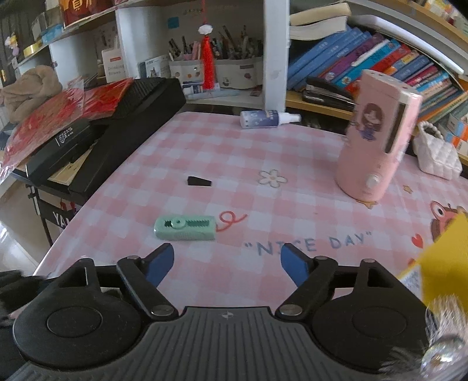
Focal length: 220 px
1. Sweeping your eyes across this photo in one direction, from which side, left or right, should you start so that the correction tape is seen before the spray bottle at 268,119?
left
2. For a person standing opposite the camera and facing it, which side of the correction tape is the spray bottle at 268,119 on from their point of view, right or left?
left
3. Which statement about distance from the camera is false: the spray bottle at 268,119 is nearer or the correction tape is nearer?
the spray bottle is nearer
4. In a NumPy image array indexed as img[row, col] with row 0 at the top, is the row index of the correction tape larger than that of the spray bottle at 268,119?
yes
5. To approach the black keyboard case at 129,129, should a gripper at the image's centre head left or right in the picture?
left
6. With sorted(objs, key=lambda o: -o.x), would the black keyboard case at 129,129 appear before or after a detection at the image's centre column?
after
